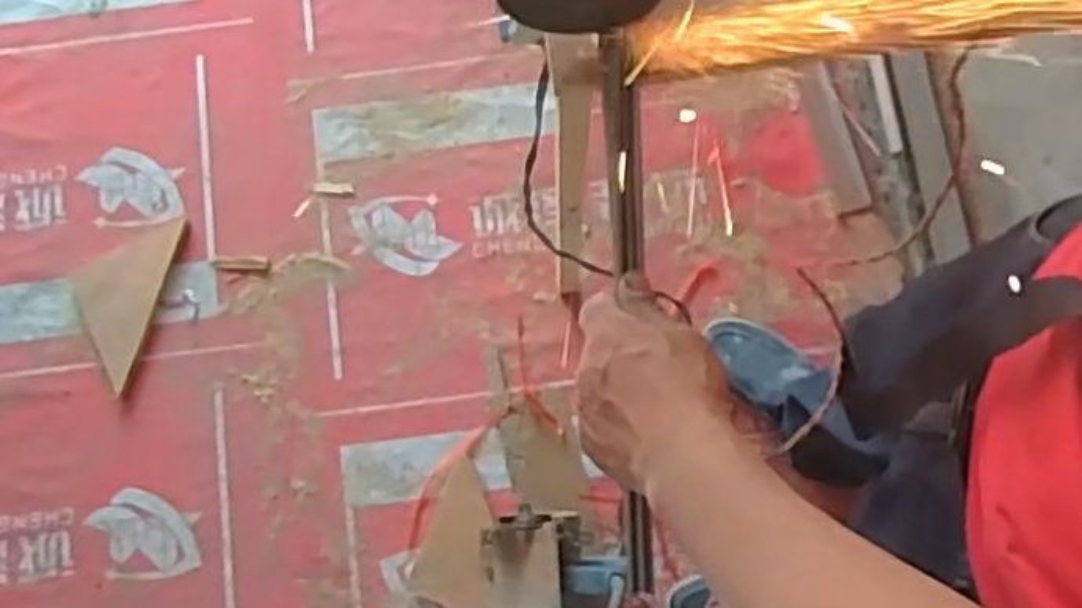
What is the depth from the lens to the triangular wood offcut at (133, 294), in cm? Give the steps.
Opposite edges: (184, 215), (116, 398)
Actual span across the line of sight ≈ 26.9 cm
Apparent span = √((184 - 116)² + (398 - 215)²) = 195 px
Focal length ≈ 1020 px
Distance from the camera = focal length × actual span / apparent span = 1020 × 26.9 / 195 = 140.7 cm
